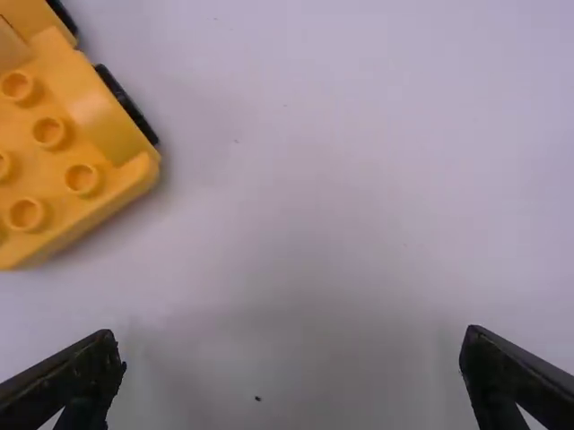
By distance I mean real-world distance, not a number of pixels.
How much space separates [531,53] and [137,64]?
14.5 cm

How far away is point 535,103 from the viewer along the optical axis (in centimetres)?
12.8

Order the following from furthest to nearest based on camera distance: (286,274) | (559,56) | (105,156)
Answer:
1. (559,56)
2. (286,274)
3. (105,156)

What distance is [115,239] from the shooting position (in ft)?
0.362

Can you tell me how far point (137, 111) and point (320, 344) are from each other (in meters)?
0.087

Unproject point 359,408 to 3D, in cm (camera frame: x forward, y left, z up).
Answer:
(10.6, -2.2, -5.8)

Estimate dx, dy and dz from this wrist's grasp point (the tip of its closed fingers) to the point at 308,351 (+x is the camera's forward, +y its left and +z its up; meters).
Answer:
(0.013, -0.006, -0.006)

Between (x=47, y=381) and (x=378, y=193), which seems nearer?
(x=47, y=381)

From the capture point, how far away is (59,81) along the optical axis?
85 mm

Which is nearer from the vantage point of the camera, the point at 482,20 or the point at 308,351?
the point at 308,351

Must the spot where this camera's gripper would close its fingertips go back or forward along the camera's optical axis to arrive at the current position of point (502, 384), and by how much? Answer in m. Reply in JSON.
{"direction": "back", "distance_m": 0.018}

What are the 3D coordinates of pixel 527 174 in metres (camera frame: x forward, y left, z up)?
(0.123, -0.085, 0.016)

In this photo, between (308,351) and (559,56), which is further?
(559,56)

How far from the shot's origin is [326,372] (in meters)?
0.108

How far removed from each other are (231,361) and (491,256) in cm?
9.1

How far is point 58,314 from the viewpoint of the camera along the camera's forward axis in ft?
0.346

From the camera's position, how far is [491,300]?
11.5cm

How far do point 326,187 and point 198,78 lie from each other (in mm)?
58

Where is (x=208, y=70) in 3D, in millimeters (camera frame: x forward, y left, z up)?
(122, 28, 52)

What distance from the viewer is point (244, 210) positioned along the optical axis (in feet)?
0.375

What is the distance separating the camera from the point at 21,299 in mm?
106

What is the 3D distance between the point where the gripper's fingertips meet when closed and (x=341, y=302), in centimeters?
2.5

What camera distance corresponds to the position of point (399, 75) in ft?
0.414

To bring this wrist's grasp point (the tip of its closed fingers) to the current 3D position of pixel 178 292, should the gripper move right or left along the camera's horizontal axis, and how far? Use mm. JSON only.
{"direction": "left", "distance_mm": 35}

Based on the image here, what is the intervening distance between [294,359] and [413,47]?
0.384 ft

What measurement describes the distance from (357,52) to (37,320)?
0.451 feet

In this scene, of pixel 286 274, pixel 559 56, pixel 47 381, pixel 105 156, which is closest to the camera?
pixel 47 381
